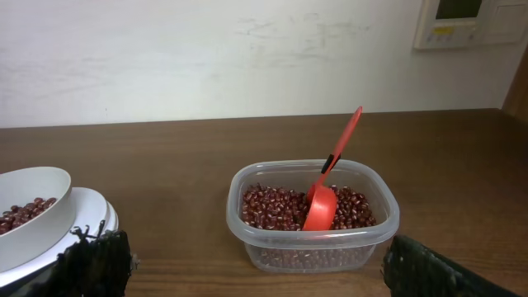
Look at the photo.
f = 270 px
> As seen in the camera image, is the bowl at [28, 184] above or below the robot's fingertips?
Above
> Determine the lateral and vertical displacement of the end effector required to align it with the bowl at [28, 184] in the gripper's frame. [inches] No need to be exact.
Left by 11 in, down by 4 in
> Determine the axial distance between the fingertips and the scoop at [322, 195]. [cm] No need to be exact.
16 cm
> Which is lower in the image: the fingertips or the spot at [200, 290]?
The spot at [200, 290]
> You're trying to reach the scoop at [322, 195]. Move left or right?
Right
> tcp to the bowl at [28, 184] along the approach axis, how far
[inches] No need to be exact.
7 in
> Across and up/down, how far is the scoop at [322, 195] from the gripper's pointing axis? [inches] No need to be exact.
Right by 2 in, down by 3 in
